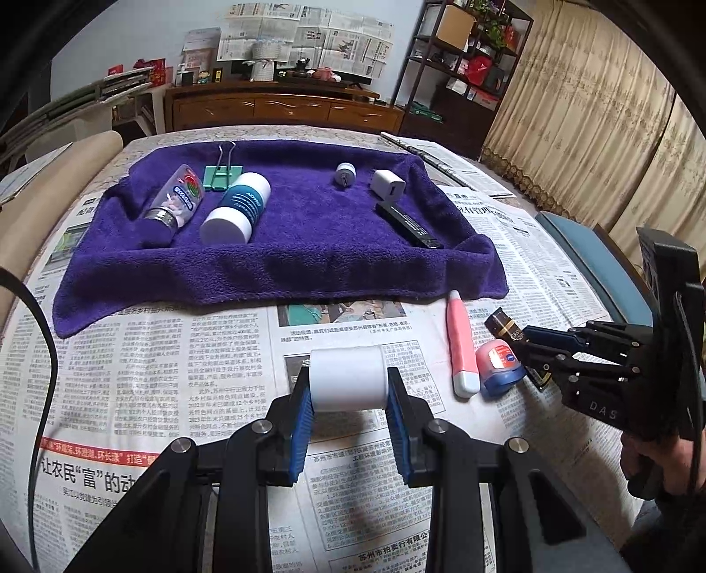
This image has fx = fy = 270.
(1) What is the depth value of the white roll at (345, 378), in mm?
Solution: about 103 millimetres
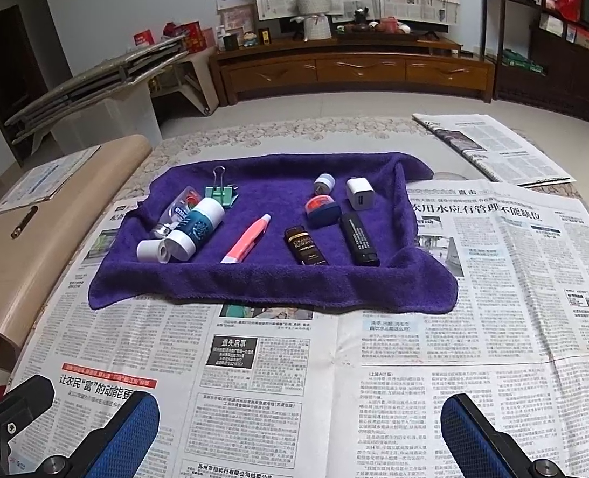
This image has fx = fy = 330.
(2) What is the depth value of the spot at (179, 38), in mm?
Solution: about 1518 millimetres
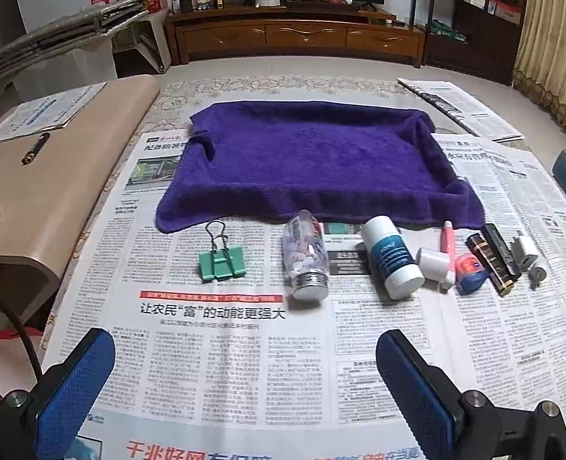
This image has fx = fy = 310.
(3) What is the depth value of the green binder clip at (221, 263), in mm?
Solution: about 279 millimetres
